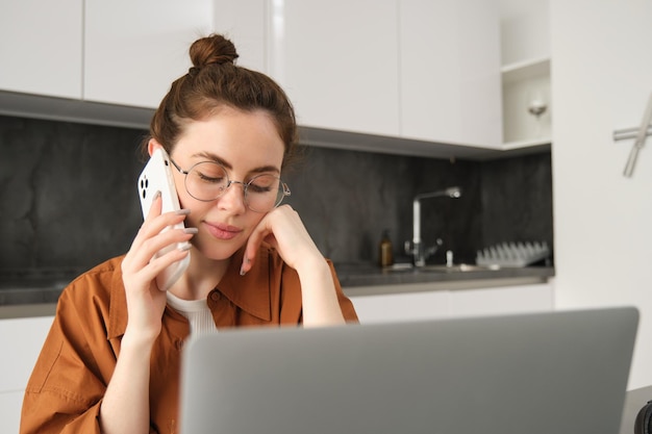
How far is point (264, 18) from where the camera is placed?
2.21 m

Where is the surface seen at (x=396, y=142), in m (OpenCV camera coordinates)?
(0.33, -0.35, 2.76)

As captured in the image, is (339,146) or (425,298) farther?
(339,146)

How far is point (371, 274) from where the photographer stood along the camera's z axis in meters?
2.25

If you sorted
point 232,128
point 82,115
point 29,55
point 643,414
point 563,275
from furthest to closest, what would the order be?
point 563,275 → point 82,115 → point 29,55 → point 232,128 → point 643,414

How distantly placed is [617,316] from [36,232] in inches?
81.2

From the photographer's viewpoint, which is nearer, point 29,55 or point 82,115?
point 29,55

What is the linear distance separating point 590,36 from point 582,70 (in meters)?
0.14

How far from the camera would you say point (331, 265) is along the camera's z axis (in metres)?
1.21

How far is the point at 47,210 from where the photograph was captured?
212 centimetres

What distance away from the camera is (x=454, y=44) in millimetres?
2775

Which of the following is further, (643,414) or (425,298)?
(425,298)

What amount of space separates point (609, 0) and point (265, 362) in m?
2.67

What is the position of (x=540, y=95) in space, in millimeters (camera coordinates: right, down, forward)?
(1074, -611, 2971)

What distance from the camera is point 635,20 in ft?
7.89

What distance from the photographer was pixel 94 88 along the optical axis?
1.88 meters

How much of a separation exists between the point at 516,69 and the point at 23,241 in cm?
233

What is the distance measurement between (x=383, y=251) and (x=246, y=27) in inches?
48.6

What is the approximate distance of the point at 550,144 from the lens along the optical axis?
2.84 meters

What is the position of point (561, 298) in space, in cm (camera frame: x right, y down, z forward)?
(108, 37, 272)

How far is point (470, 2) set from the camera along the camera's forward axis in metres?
2.86

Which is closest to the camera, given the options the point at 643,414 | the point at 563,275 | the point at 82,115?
the point at 643,414

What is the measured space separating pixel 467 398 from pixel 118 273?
761mm
